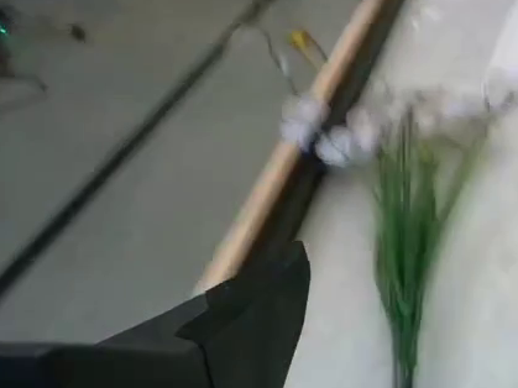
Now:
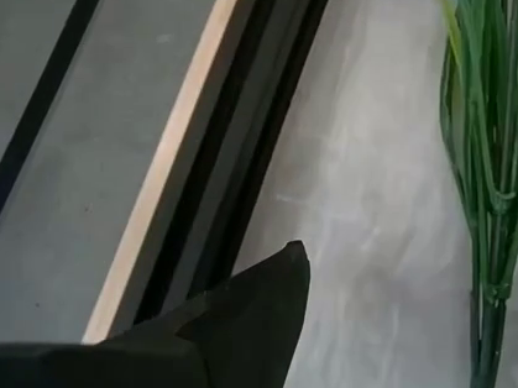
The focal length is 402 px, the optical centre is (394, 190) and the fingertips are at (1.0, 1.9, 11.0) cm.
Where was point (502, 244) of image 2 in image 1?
[407, 335]
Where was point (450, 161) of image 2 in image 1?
[379, 292]
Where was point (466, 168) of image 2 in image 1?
[387, 293]
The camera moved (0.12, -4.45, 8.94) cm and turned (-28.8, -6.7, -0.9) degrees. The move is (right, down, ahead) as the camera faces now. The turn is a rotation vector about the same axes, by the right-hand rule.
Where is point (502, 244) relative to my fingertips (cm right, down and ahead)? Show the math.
Match in image 1: (407, 335)
Lens distortion: small
With the camera's turn undone = (407, 335) rotated by (28.8, 6.7, 0.9) degrees = (453, 127)
Parallax in y = 127 − 244 = -117 px
Pixels from centre = 127 − 190 = -63 px
Depth = (focal length × move down − pixels from centre × move ahead) ÷ parallax = (402 × (-4.45) − (-63) × 8.94) ÷ (-117) = (-1788.9 − (-563.22)) ÷ (-117) = -1225.68 ÷ (-117) = 10.5 cm
Right of the camera = (x − centre x) × depth ÷ focal length = (502 − 394) × 10.5 ÷ 402 = 2.8 cm
Down from the camera = (y − centre y) × depth ÷ focal length = (244 − 190) × 10.5 ÷ 402 = 1.4 cm
From the fingertips = (right, down, depth) − fingertips = (2.8, 1.4, 10.5) − (1.0, 1.9, 11.0) = (1.8, -0.5, -0.5) cm
Between the fingers? yes
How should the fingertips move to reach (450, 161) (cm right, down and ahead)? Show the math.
Match in image 1: (379, 292)
Lens distortion: small
With the camera's turn undone = (379, 292) rotated by (28.8, 6.7, 0.9) degrees = (427, 85)
Parallax in y = 85 − 161 = -76 px
Pixels from centre = 85 − 190 = -105 px
Depth = (focal length × move down − pixels from centre × move ahead) ÷ parallax = (402 × (-4.45) − (-105) × 8.94) ÷ (-76) = (-1788.9 − (-938.7)) ÷ (-76) = -850.2 ÷ (-76) = 11.2 cm
Right of the camera = (x − centre x) × depth ÷ focal length = (450 − 394) × 11.2 ÷ 402 = 1.6 cm
Down from the camera = (y − centre y) × depth ÷ focal length = (161 − 190) × 11.2 ÷ 402 = -0.8 cm
From the fingertips = (right, down, depth) − fingertips = (1.6, -0.8, 11.2) − (1.0, 1.9, 11.0) = (0.6, -2.7, 0.2) cm
Between the fingers? no
